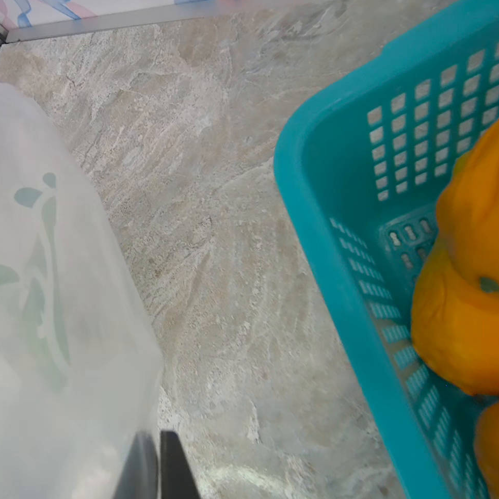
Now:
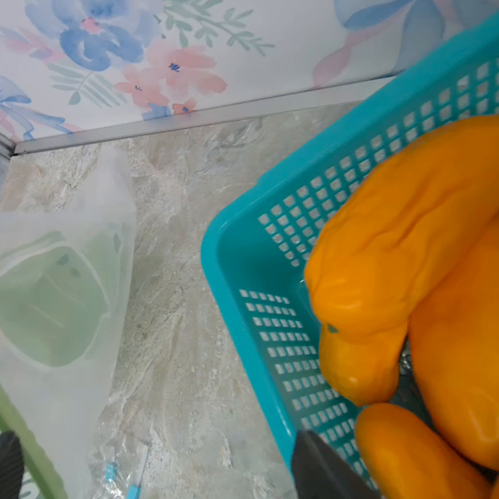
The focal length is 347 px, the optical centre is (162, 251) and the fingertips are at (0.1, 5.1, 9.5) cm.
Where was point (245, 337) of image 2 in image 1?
[344, 283]
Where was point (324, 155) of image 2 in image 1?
out of view
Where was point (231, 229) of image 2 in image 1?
[327, 124]
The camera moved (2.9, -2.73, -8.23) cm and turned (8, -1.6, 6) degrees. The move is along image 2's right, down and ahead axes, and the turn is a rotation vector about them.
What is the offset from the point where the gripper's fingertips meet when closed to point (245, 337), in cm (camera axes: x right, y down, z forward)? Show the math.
Same point in image 1: (344, 283)
Lens distortion: small
Corrected for the turn = (344, 283) rotated by (-8, 1.6, -6) degrees = (365, 313)
Parallax in x = 365 - 245 = 120 px
Pixels from centre = 365 - 162 = 203 px
Depth = (focal length × move right - pixels from centre × move ahead) / parallax = (347 × 2.9 - 203 × (-8.23)) / 120 = (1006.3 - (-1670.69)) / 120 = 2676.99 / 120 = 22.3 cm
Right of the camera ≈ 5.3 cm
Down from the camera ≈ 5.2 cm
From the fingertips = (right, down, depth) - fingertips = (5.3, 5.2, 22.3) - (0.1, 5.1, 9.5) = (5.2, 0.1, 12.8) cm
Would the fingertips close on that exact spot? no
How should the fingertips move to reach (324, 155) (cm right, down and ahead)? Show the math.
Same point in image 1: out of view, so can't triangulate
Depth by eye ≈ 23.5 cm
Right of the camera ≈ 11.0 cm
Down from the camera ≈ -6.1 cm
From the fingertips = (right, down, depth) - fingertips = (11.0, -6.1, 23.5) - (0.1, 5.1, 9.5) = (10.9, -11.2, 14.0) cm
Would the fingertips close on that exact spot? no
